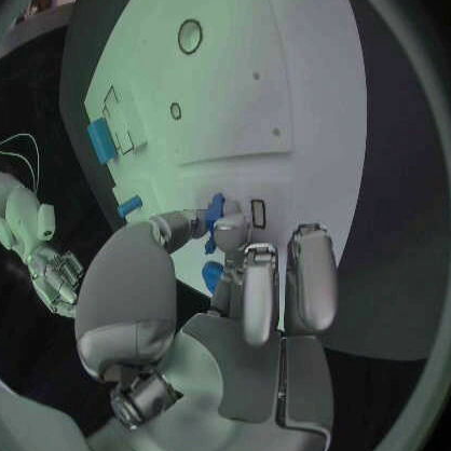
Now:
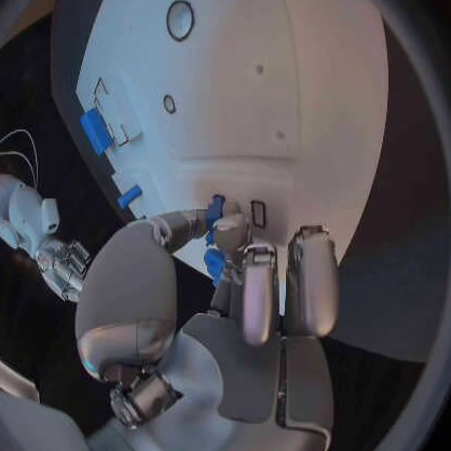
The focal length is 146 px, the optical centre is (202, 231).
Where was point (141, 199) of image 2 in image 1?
[140, 209]
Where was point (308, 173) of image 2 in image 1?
[302, 167]
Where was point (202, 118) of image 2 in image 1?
[205, 122]
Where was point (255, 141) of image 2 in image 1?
[253, 141]
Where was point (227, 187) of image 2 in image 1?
[227, 188]
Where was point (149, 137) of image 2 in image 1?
[153, 144]
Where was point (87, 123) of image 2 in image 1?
[93, 132]
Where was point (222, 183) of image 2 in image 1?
[222, 186]
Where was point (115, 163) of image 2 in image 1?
[116, 175]
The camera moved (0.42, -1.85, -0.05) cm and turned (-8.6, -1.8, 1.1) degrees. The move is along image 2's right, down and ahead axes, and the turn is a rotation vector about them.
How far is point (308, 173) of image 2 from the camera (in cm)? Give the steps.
Same point in image 1: (302, 167)
Lens distortion: too large to triangulate
Depth by eye ~ 7.3 cm
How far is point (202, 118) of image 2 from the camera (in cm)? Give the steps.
Same point in image 1: (205, 122)
Lens distortion: too large to triangulate
Depth by eye ~ 8.8 cm
